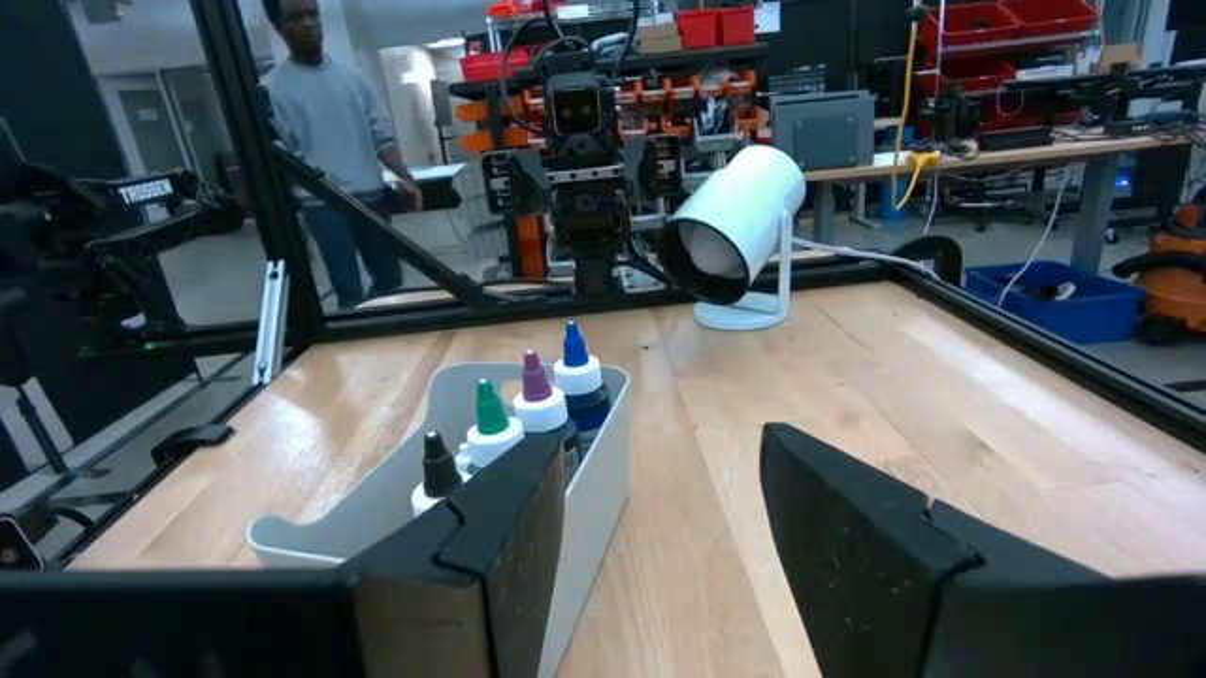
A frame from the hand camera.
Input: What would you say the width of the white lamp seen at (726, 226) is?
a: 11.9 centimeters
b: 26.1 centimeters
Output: a
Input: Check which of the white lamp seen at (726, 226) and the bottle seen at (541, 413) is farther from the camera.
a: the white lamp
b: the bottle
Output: a
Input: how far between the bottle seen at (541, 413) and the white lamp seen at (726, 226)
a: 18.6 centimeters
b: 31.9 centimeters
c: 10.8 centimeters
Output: b
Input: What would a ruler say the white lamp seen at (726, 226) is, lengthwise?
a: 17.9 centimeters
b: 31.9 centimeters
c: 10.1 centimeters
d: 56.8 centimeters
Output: a
